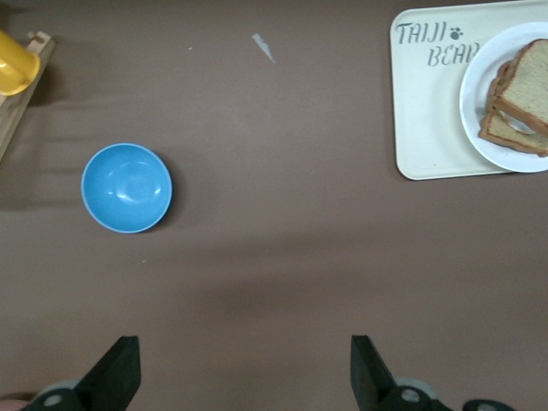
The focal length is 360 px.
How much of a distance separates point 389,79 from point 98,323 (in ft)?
2.053

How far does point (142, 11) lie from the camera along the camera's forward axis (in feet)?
1.813

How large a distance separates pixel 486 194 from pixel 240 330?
1.532ft

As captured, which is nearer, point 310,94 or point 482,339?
point 310,94

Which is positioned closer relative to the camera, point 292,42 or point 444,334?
point 292,42

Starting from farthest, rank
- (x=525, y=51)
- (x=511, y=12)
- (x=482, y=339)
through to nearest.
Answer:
(x=482, y=339)
(x=511, y=12)
(x=525, y=51)

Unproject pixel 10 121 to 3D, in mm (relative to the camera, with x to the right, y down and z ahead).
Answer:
(-408, -130, 545)

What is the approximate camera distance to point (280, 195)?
0.583 meters

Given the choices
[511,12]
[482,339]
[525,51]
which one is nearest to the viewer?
[525,51]

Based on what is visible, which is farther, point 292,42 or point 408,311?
point 408,311

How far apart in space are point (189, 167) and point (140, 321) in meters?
0.273

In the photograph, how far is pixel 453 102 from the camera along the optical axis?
579 millimetres

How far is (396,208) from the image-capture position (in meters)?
0.590

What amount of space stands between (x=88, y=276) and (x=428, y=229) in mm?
570

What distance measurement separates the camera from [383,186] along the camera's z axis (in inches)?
23.07

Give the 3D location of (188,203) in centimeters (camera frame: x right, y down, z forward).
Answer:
(-13.8, -0.3, 58.1)

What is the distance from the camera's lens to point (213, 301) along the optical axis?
0.596 metres

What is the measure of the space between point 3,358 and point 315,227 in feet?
1.890

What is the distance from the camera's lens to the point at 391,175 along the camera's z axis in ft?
1.918

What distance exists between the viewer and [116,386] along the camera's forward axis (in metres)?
0.126

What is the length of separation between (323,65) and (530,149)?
345mm

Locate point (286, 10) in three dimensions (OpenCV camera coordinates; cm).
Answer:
(2.0, -30.4, 55.8)

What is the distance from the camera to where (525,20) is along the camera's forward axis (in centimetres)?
56.9
